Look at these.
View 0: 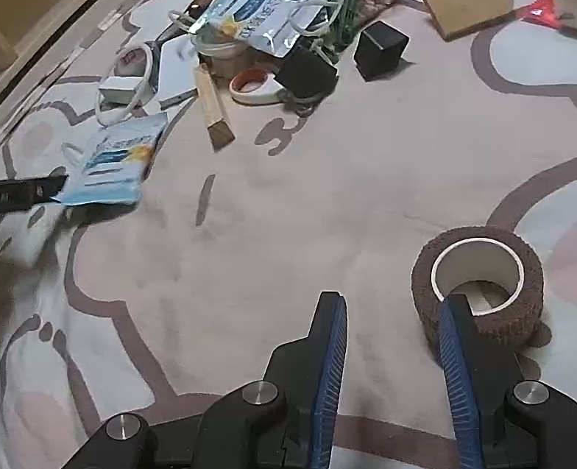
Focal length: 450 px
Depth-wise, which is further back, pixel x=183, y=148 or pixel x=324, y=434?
pixel x=183, y=148
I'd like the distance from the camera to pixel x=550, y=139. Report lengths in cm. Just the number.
17.2
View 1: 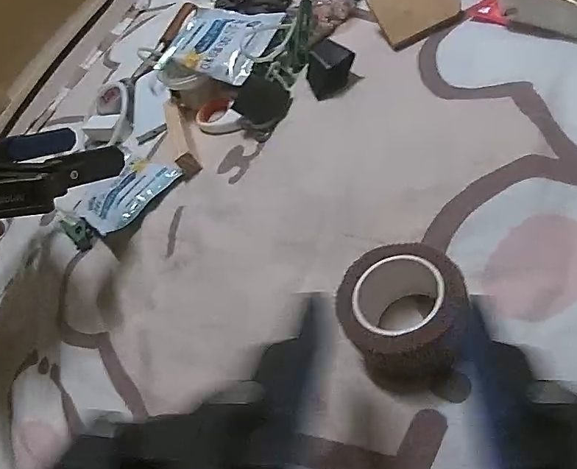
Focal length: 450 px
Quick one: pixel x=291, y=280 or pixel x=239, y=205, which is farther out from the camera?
pixel x=239, y=205
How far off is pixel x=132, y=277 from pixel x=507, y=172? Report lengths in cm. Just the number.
21.0
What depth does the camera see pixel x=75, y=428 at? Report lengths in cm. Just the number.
20.8
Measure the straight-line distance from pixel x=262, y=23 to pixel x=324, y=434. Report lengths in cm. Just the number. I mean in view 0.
28.5
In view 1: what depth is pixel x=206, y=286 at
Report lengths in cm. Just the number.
22.0
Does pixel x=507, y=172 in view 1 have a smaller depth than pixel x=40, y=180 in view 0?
Yes.
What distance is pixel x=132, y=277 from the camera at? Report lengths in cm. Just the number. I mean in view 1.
26.0
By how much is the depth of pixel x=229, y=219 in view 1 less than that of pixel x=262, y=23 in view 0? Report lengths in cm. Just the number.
5.5
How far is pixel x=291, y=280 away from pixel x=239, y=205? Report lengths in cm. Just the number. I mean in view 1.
6.5
